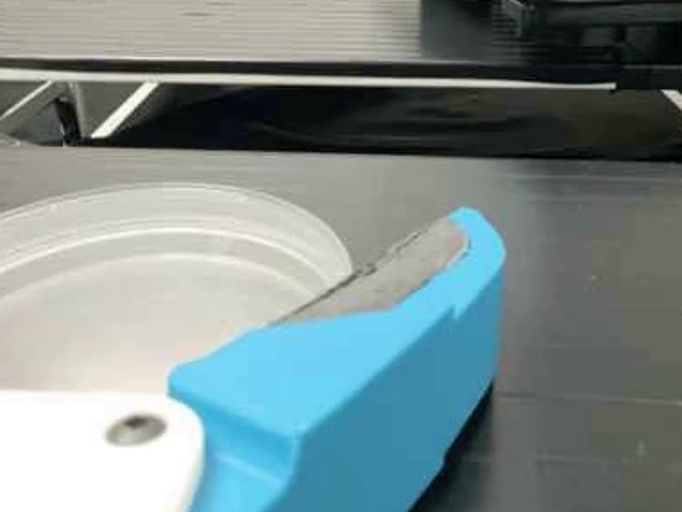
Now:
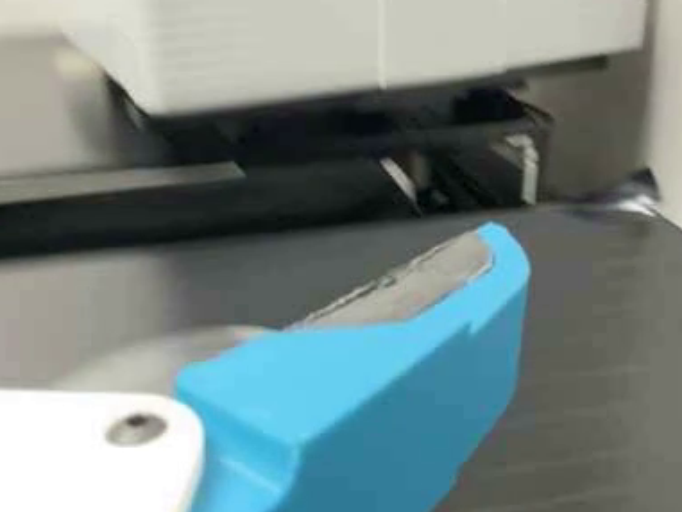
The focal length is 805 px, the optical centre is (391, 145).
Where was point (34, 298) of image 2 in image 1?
[456, 185]
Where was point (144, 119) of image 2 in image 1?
[527, 7]
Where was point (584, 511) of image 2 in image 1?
out of view
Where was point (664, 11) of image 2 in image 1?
out of view
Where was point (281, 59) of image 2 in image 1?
out of view
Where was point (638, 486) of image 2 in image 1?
out of view
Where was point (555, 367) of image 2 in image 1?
out of view
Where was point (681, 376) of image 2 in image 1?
out of view
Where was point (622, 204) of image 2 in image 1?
out of view
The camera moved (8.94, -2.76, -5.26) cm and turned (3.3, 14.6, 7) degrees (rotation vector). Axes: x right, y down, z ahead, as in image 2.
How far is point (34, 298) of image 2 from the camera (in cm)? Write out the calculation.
Same point in image 1: (456, 185)
Lens distortion: small
With the camera's turn undone = (456, 185) rotated by (-3.3, -14.6, -7) degrees = (257, 237)
Disparity in x = 257 − 34 = 223 px
Pixels from centre = 257 − 391 = -134 px
Depth = (focal length × move right − pixels from centre × move ahead) / disparity = (805 × 8.94 − (-134) × (-5.26)) / 223 = (7196.7 − 704.84) / 223 = 6491.86 / 223 = 29.1 cm
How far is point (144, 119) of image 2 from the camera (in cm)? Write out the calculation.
Same point in image 1: (527, 7)
Lens distortion: small
With the camera's turn undone = (527, 7) rotated by (-3.3, -14.6, -7) degrees = (306, 53)
Disparity in x = 306 − 144 = 162 px
Pixels from centre = 306 − 391 = -85 px
Depth = (focal length × move right − pixels from centre × move ahead) / disparity = (805 × 8.94 − (-85) × (-5.26)) / 162 = (7196.7 − 447.1) / 162 = 6749.6 / 162 = 41.7 cm
